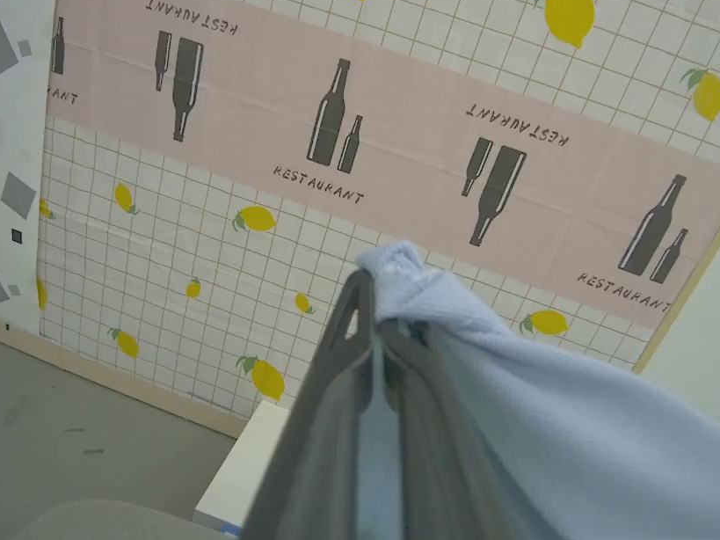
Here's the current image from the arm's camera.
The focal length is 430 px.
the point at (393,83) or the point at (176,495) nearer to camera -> The point at (393,83).
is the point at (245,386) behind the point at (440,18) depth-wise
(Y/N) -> Y.
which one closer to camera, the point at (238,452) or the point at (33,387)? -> The point at (238,452).
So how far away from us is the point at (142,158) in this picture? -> 815mm.
